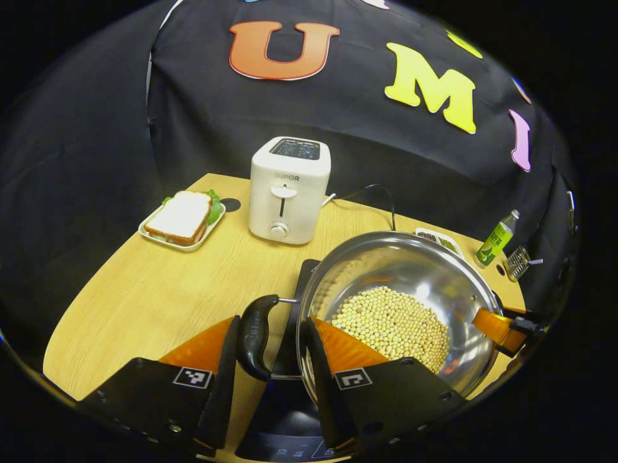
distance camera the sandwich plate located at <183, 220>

27.2 centimeters.

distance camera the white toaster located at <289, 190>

28.0 centimeters.

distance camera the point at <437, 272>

23.3 centimeters.

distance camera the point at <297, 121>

48.7 centimeters.

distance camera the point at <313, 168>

27.1 centimeters.

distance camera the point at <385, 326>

19.1 centimeters.

